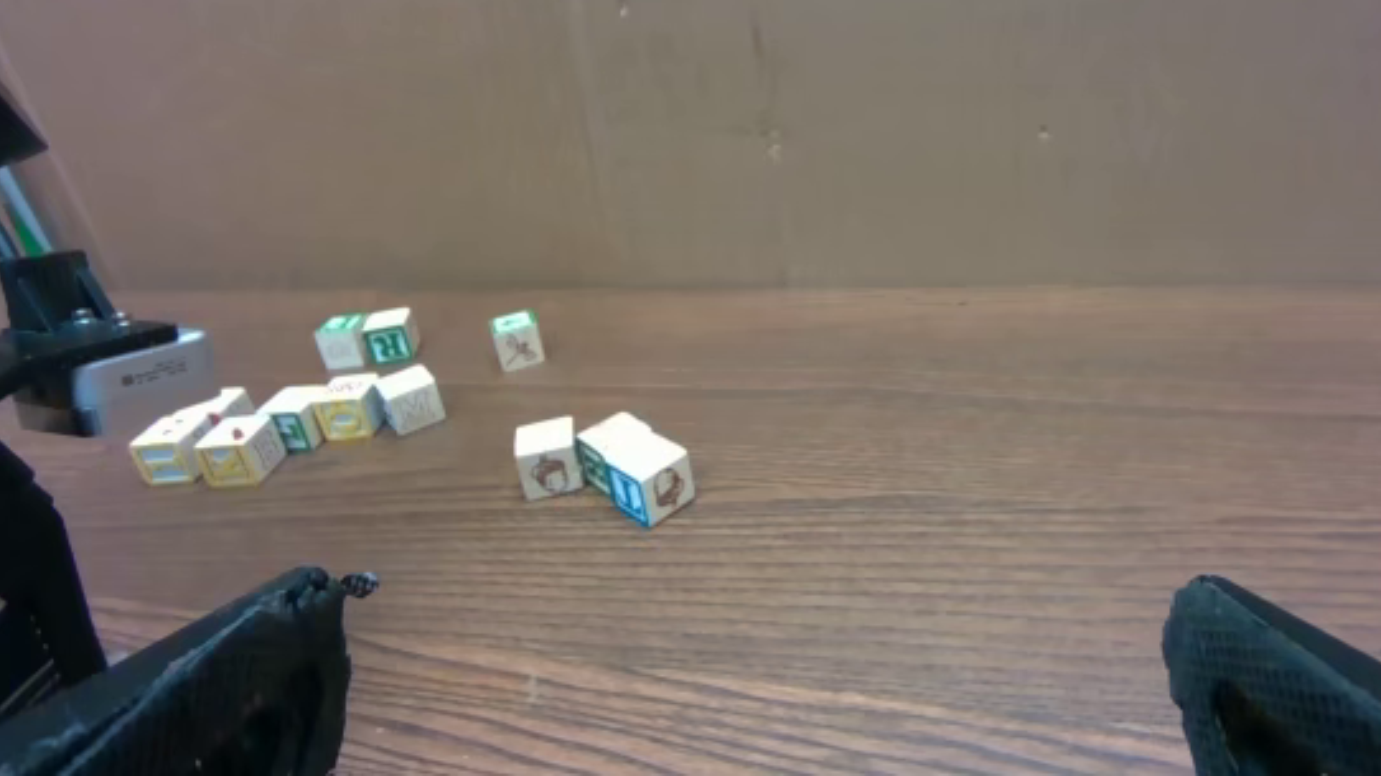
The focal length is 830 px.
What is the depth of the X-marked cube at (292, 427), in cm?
51.4
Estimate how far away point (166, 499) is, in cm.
47.5
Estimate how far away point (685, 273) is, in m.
0.679
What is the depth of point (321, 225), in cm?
76.5
